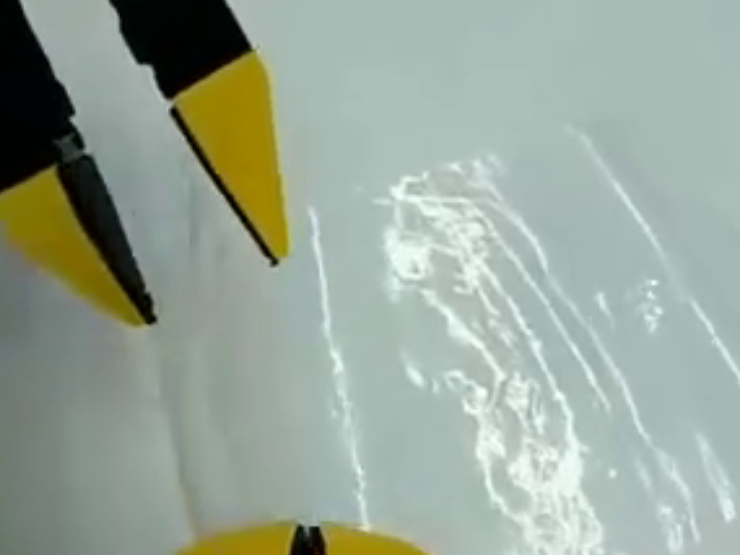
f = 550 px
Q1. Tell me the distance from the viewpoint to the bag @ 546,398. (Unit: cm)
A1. Looking through the camera, the bag @ 546,398 is about 16.6 cm away.

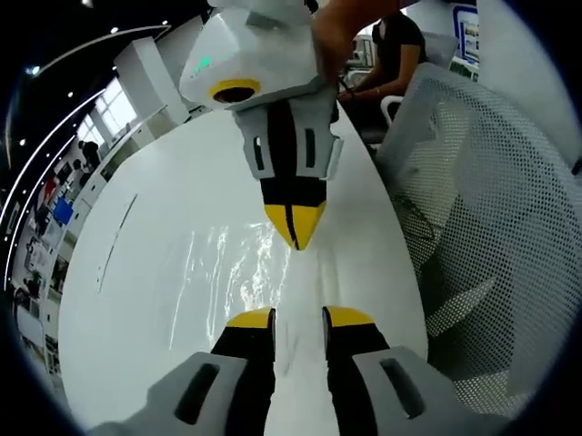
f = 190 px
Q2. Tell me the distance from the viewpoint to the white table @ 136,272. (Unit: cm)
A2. Looking through the camera, the white table @ 136,272 is about 24.0 cm away.

